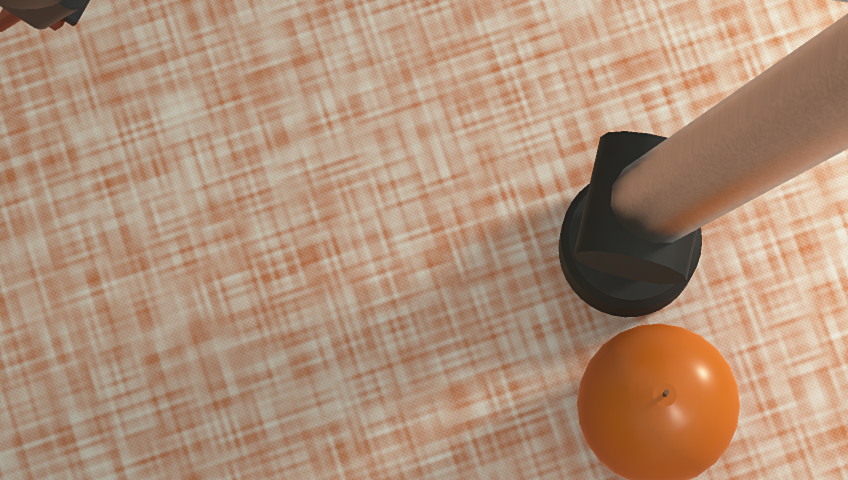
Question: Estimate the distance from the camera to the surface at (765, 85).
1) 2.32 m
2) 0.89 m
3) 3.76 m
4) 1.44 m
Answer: 2

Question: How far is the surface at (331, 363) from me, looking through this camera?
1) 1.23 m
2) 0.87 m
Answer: 1

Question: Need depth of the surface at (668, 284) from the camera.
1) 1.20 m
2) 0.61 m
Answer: 1

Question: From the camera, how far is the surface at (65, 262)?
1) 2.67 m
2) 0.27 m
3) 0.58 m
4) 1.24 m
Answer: 4

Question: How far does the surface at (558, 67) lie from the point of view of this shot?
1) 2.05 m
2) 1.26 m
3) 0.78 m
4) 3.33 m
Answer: 2

